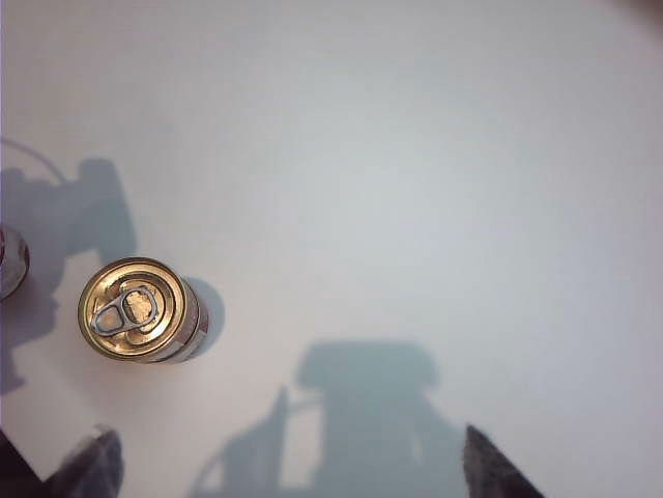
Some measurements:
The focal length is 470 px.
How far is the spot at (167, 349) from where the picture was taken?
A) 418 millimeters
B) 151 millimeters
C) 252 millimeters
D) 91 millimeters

C

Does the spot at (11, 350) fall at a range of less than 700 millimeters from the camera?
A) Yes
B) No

A

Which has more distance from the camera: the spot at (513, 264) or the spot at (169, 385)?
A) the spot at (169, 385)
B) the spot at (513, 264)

B

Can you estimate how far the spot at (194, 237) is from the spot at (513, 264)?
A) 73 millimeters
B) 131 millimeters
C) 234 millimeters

C

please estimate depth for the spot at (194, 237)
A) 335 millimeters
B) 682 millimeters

A

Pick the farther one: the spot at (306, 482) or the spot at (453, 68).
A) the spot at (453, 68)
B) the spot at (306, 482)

A

